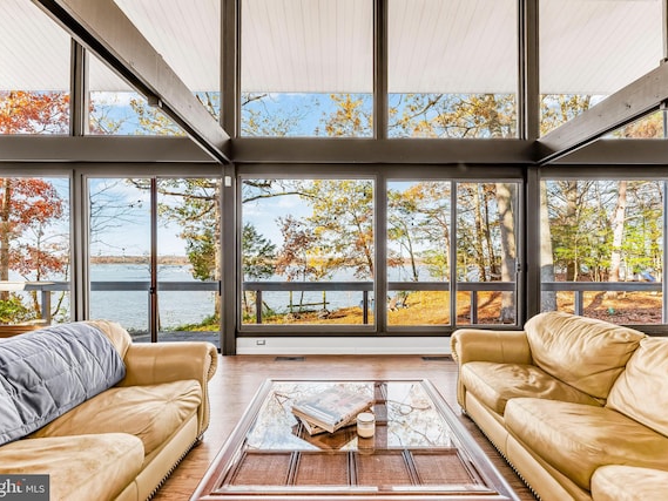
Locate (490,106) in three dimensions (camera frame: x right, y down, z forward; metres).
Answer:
(2.02, -1.87, 4.49)

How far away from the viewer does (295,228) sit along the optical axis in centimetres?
464

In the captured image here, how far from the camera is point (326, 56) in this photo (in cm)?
456

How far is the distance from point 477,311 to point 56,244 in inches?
214

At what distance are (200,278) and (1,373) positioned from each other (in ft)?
9.65

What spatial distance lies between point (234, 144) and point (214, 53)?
1.25 meters

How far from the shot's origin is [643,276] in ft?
15.0

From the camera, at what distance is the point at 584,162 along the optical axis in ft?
14.2

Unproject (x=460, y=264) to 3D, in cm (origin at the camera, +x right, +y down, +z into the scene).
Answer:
(166, 18, 454)

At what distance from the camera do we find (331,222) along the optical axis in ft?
15.1

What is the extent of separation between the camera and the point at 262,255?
461 cm

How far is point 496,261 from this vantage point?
14.9 feet

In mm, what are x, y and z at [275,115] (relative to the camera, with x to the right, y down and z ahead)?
(-747, -1727, 4524)

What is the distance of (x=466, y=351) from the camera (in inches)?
107

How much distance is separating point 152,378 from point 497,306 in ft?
13.1

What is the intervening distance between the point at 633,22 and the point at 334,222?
14.7ft

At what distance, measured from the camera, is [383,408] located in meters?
2.07

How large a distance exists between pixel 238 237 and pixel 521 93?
4071 mm
